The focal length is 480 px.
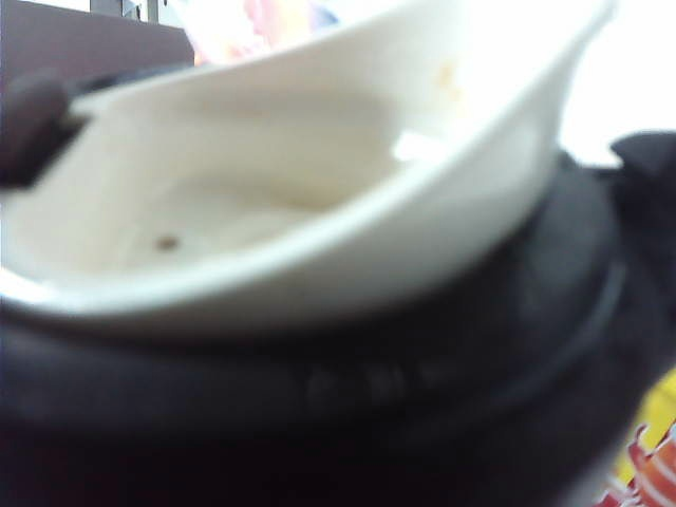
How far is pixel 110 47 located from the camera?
1.579ft

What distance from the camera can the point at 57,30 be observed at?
1.516ft

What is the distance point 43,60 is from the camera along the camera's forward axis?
0.45 metres
